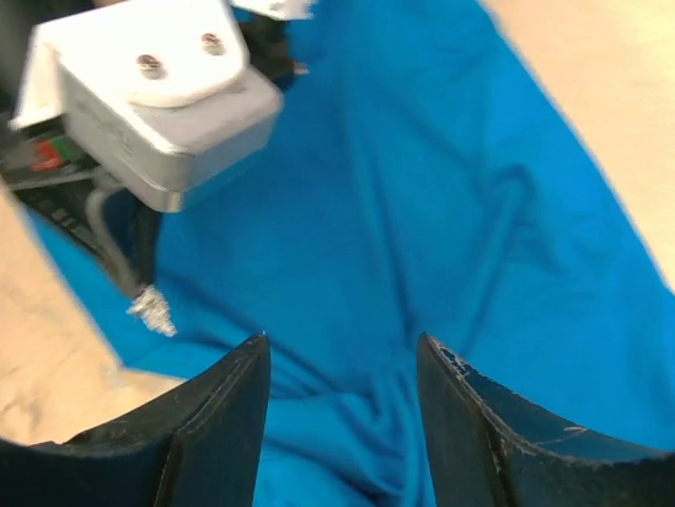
Question: Tell me the sideways offset of the blue cloth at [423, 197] relative to the end effector. Measure in millimeters.
Answer: Right by 47 mm.

Question: What advance is still needed to bring the fingertips level with the blue cloth? Measure in millimeters.
Answer: 143 mm.

